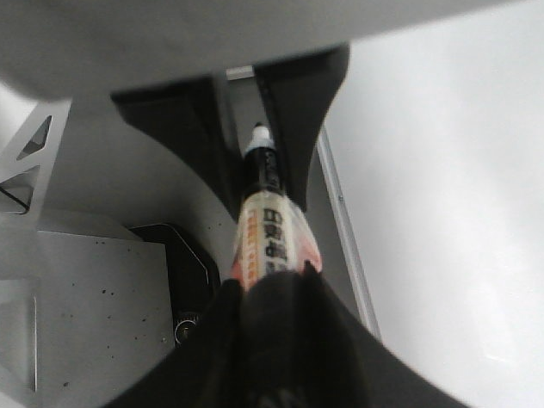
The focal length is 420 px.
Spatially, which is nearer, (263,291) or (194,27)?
(194,27)

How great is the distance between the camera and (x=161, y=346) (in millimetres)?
758

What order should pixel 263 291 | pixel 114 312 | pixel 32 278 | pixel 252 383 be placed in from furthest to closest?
pixel 114 312, pixel 32 278, pixel 263 291, pixel 252 383

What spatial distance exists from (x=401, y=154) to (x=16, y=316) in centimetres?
43.4

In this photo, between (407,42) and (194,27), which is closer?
(194,27)

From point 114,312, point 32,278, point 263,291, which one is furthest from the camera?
point 114,312

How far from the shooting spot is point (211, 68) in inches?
3.46

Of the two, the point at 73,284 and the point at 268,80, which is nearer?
the point at 268,80

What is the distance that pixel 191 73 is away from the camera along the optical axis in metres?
0.09

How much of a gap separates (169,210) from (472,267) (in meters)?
0.87

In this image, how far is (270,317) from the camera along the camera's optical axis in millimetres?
91

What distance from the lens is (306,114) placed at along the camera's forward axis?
127 millimetres

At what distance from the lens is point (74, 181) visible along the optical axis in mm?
1083

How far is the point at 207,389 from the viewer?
66 mm

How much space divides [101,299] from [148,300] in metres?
0.14

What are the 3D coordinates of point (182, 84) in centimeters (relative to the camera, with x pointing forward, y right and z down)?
(11.1, -2.3, -3.1)

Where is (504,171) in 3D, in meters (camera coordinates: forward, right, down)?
(0.295, 0.160, -0.022)

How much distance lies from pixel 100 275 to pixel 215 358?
608mm

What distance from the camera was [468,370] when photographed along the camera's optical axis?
1.035ft

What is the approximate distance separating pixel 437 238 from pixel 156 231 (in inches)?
27.26

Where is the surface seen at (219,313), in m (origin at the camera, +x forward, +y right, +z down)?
(0.092, -0.011, 0.024)

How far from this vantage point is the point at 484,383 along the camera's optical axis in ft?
1.00

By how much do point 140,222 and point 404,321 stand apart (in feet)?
2.73
